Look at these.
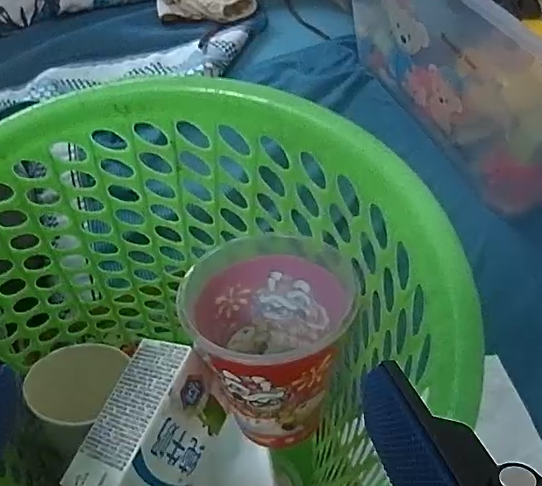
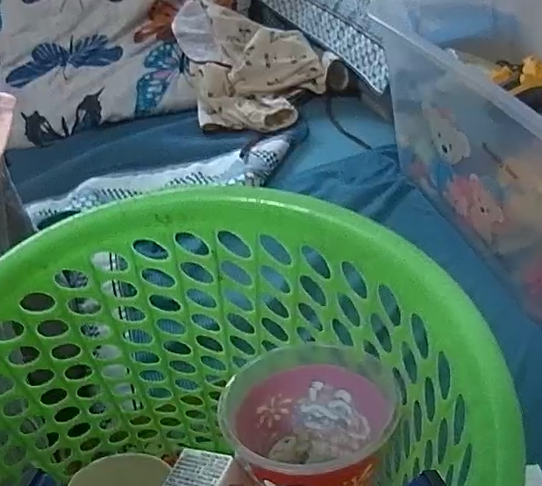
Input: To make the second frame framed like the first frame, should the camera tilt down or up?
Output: down
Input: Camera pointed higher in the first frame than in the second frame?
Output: no
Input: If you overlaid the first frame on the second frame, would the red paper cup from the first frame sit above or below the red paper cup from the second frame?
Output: above
